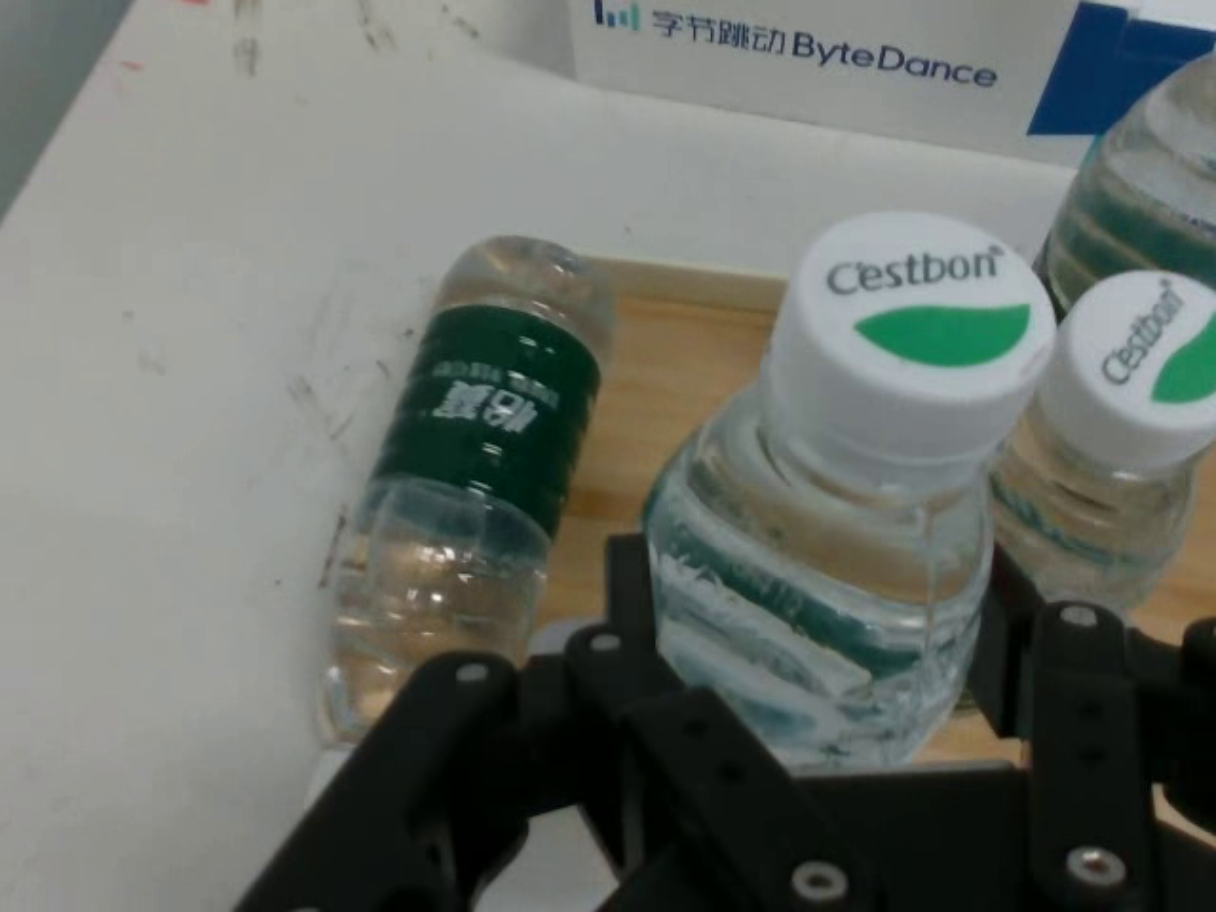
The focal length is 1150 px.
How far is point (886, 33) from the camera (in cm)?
41.1
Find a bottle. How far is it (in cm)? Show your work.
Position in the image: (441, 570)
Endpoints: (372, 473), (557, 524)
Apparent size = sqrt((557 - 372)^2 + (524 - 473)^2) = 192 px
Physical size ≈ 5.8 cm
Distance from the camera = focal length * physical size / apparent size = 1150 * 5.8 / 192 = 34.7 cm
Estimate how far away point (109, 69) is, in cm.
48.7
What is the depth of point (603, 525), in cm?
38.8
